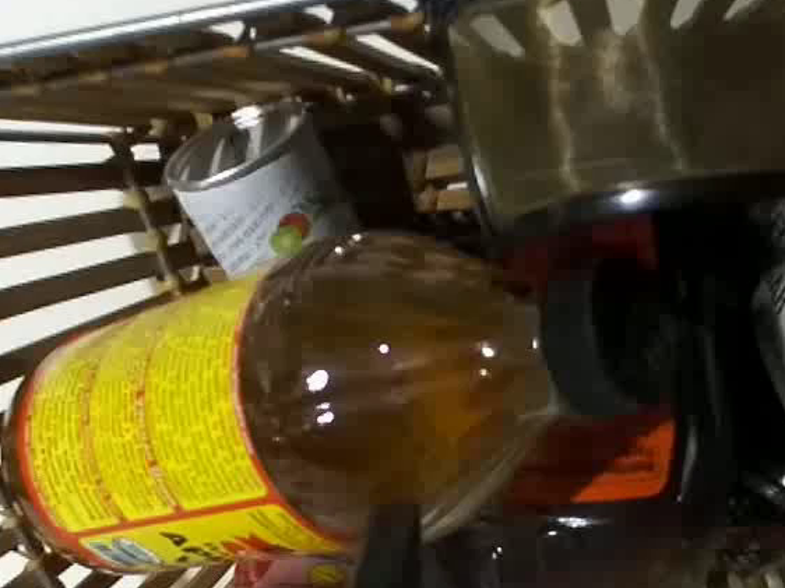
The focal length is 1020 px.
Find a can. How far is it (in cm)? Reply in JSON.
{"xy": [252, 175], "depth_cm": 25.8}
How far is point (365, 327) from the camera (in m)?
0.20
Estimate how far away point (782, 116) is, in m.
0.17
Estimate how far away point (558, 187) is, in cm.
18.1
